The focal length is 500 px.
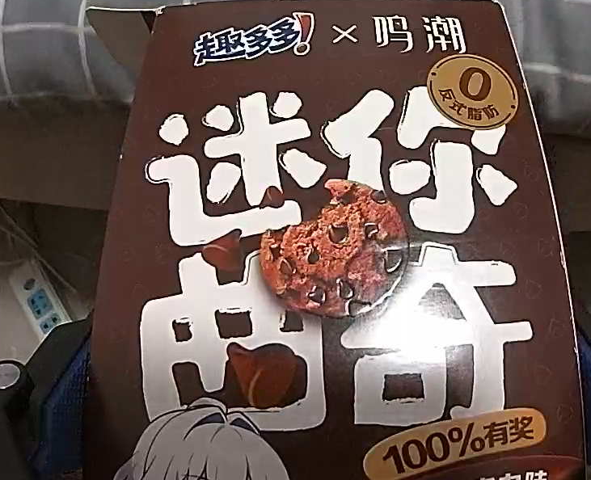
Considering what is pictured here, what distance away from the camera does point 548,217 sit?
0.088m

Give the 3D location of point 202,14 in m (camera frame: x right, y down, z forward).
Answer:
(-0.024, -0.055, 0.113)

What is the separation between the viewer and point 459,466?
0.241 ft

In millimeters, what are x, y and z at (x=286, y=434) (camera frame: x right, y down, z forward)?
(-2, 33, 78)

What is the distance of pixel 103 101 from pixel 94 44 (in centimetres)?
3.1

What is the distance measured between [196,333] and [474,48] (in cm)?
8.6

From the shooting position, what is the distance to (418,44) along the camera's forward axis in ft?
0.344

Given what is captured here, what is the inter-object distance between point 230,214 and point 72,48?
0.513 ft

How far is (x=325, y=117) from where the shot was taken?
0.326ft

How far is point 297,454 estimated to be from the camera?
7.7 centimetres

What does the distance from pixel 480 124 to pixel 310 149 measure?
36 mm

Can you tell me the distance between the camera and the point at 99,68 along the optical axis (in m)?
0.202

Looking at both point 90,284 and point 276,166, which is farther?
point 90,284

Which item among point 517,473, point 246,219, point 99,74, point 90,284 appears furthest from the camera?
point 90,284

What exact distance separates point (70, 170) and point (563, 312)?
1.151 feet

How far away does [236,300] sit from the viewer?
0.088 metres

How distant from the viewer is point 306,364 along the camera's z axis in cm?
8.3

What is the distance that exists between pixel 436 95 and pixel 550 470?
0.257 feet

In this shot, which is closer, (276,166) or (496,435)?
(496,435)

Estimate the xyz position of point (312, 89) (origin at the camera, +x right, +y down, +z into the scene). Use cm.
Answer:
(0.3, -3.2, 10.2)

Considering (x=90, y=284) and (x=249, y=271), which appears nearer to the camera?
(x=249, y=271)

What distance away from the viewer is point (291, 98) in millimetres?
102

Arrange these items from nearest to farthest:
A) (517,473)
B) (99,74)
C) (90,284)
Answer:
(517,473) → (99,74) → (90,284)
